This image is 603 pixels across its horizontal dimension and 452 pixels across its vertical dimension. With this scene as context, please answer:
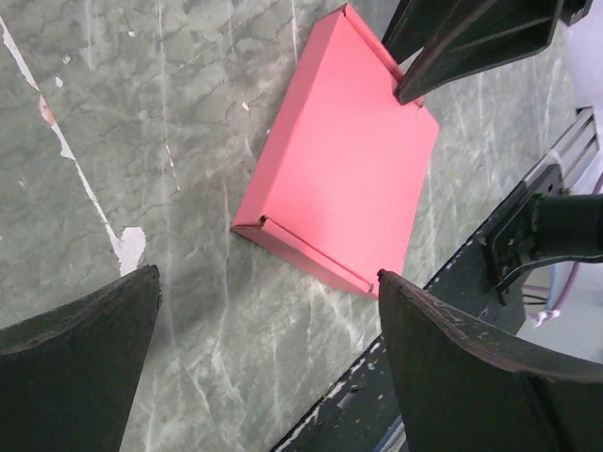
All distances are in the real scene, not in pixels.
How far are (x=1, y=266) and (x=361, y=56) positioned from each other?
0.624ft

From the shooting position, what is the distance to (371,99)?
0.224 metres

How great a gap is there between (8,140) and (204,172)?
75mm

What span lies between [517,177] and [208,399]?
375 mm

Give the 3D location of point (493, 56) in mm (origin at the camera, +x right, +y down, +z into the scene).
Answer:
(104, -92, 224)

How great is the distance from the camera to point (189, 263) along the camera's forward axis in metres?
0.178

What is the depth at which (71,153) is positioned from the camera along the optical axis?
14.6 cm

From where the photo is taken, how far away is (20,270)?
0.135 m

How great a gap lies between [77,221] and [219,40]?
104mm

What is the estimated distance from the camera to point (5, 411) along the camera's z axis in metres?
0.065

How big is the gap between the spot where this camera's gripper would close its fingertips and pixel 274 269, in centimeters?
6.1

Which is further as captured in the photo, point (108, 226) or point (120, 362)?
point (108, 226)

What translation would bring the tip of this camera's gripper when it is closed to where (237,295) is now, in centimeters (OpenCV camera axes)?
(-1.8, 1.5, 4.6)

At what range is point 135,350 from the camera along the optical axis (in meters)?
0.123

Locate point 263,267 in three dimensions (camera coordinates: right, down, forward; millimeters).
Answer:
(-19, 21, 205)

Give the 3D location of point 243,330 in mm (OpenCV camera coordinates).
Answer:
(-28, 51, 196)

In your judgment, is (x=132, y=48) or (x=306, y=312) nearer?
(x=132, y=48)

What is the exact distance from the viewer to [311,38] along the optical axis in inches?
8.66

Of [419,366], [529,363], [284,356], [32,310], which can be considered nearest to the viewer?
[529,363]

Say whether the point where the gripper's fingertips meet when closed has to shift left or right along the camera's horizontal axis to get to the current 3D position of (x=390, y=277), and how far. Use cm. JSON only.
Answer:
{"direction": "right", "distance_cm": 4.2}

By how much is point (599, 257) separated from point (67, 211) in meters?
0.411

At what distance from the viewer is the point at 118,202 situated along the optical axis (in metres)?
0.157

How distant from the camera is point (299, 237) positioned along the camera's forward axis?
187 mm

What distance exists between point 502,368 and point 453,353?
0.018 metres

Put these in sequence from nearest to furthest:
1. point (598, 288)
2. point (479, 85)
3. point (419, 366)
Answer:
1. point (419, 366)
2. point (479, 85)
3. point (598, 288)

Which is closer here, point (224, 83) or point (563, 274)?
point (224, 83)

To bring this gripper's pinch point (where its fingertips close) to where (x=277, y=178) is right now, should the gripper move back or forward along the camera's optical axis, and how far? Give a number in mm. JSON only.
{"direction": "forward", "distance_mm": 31}
